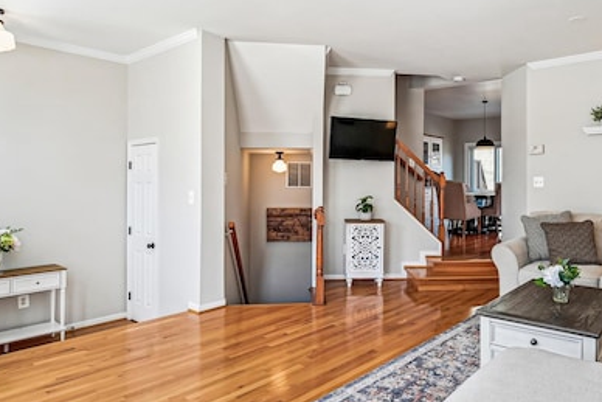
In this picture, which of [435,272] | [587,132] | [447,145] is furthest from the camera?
[447,145]

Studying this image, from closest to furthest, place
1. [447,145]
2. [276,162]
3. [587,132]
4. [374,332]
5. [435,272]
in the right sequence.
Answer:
[374,332]
[587,132]
[435,272]
[276,162]
[447,145]

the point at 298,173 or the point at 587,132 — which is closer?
the point at 587,132

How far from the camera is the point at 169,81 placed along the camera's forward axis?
492 centimetres

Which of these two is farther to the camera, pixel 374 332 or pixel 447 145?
pixel 447 145

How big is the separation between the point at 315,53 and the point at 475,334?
3.34 metres

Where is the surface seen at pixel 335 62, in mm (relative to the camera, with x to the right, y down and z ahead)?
(476, -1772, 5412)

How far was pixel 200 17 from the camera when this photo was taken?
13.4 feet

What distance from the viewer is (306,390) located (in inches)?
108

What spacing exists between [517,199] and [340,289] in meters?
2.57

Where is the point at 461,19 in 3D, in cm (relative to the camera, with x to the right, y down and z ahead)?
(148, -167, 372)

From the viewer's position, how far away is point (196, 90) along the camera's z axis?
456 centimetres

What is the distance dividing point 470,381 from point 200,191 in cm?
341

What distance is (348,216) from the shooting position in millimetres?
5851

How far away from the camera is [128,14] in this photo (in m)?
4.08

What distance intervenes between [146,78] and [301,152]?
101 inches

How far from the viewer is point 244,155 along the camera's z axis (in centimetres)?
631

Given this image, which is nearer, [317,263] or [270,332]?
[270,332]

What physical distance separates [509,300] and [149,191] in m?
4.07

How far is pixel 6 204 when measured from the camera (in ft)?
16.0

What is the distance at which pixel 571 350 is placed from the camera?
229cm

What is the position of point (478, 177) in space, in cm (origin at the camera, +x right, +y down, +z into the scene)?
(437, -57, 996)

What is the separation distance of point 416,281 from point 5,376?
13.1 ft
